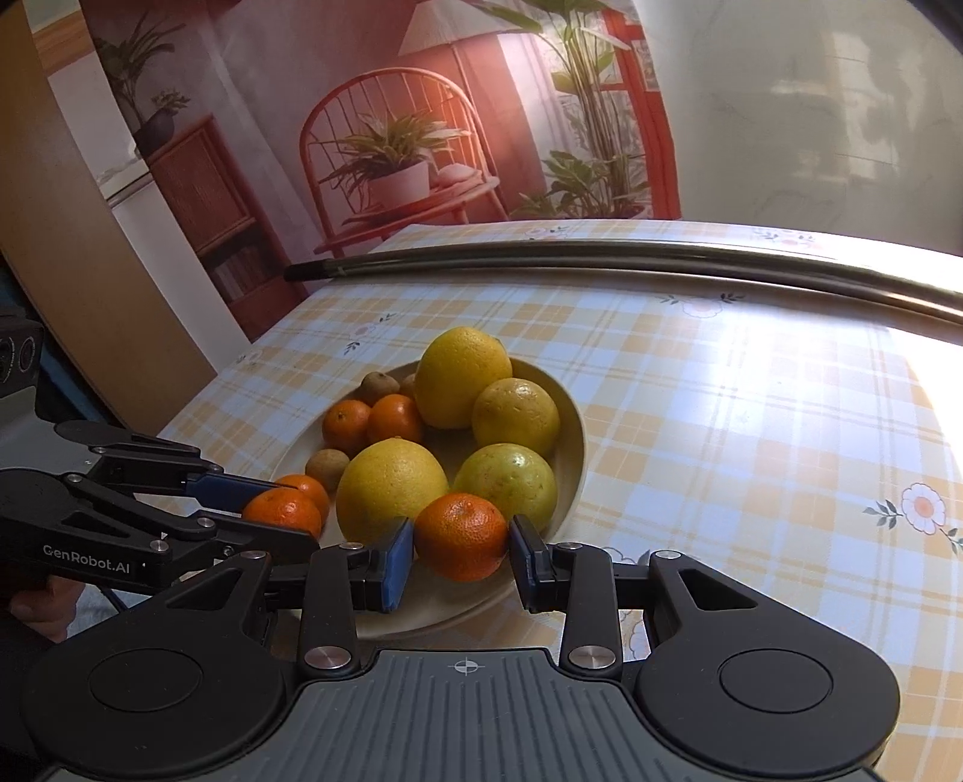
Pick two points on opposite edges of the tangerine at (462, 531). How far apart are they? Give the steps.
Physical size ≈ 2.9 cm
Opposite edges: (443, 576), (477, 496)
Size in pixels = √((477 − 443)² + (576 − 496)²) = 87 px
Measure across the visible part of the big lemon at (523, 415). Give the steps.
Physical size ≈ 4.5 cm
Opposite edges: (474, 407), (559, 422)
Size in pixels = √((559 − 474)² + (422 − 407)²) = 86 px
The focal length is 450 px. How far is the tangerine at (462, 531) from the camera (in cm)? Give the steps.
Distance from the camera = focal length × physical size / size in pixels = 450 × 2.9 / 87 = 15.0 cm
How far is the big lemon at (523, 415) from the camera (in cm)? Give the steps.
Distance from the camera = focal length × physical size / size in pixels = 450 × 4.5 / 86 = 23.5 cm
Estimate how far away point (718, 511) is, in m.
0.186
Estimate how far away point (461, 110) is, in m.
0.830
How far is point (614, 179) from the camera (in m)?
0.974
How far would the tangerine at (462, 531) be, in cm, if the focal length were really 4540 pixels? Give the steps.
Distance from the camera = focal length × physical size / size in pixels = 4540 × 2.9 / 87 = 151.3 cm
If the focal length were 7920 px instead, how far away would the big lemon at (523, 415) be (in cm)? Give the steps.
Distance from the camera = focal length × physical size / size in pixels = 7920 × 4.5 / 86 = 414.4 cm
